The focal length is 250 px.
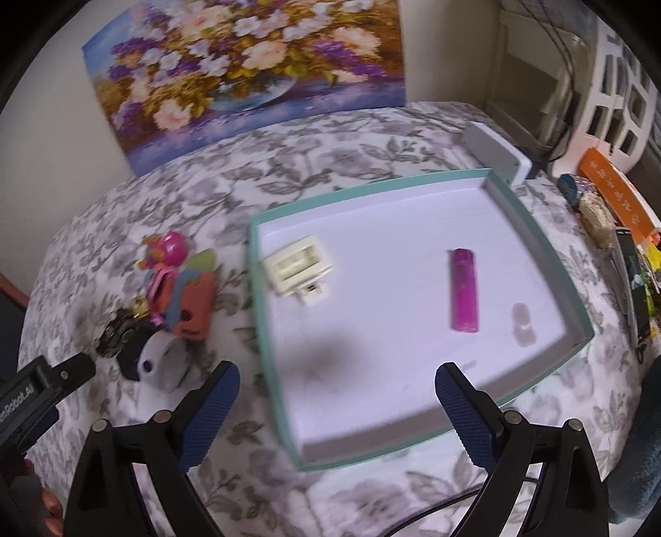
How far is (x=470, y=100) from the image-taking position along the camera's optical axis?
415 mm

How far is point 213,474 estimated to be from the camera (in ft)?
0.53

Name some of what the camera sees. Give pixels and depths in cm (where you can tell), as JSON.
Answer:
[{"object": "flower painting", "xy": [247, 70]}, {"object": "purple lighter", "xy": [464, 295], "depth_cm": 20.0}, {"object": "shallow teal-rimmed tray", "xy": [264, 330], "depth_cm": 18.9}]

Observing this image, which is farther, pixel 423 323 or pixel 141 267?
pixel 141 267

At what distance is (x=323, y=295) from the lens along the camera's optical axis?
220 millimetres

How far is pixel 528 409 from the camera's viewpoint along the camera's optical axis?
15.7 cm

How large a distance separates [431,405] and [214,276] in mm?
231

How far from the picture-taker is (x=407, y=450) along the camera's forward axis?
0.16 m

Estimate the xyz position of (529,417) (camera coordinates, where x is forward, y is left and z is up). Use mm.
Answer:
(153, -170, -111)

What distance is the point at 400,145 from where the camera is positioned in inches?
12.40

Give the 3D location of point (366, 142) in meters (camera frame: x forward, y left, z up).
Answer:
(0.322, -0.045, 0.216)

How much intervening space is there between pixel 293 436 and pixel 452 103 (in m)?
0.63

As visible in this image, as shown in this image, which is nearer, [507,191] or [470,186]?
[507,191]

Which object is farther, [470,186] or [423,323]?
[470,186]

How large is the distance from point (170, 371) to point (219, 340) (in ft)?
0.19

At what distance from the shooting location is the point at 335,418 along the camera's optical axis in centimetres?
17.7

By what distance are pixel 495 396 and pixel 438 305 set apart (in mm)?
96

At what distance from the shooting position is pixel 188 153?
39.4cm
